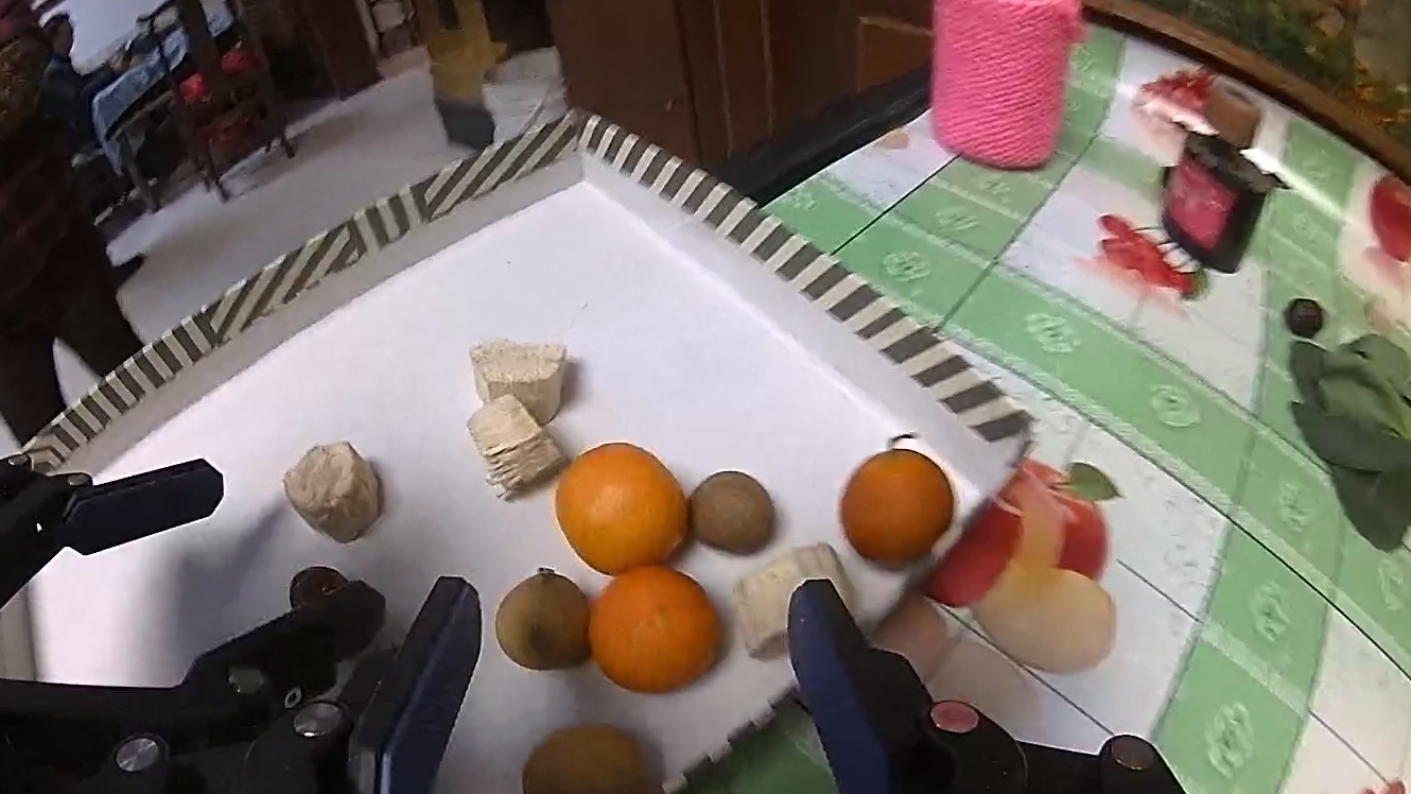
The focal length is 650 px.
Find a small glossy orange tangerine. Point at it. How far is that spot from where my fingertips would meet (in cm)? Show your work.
Where the fingertips would meet: at (636, 601), depth ≈ 12.9 cm
Small glossy orange tangerine: at (655, 627), depth ≈ 14.0 cm
Forward = object depth - fingertip depth = 14.0 - 12.9 = 1.1 cm
Right of the fingertips ≈ 0.4 cm
Down from the fingertips ≈ 0.9 cm
Straight-line distance = √(forward² + right² + down²) = √(1.1² + 0.4² + 0.9²) = 1.5 cm
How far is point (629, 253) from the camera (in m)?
0.251
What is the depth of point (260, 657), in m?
0.109
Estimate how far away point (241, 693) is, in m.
0.098
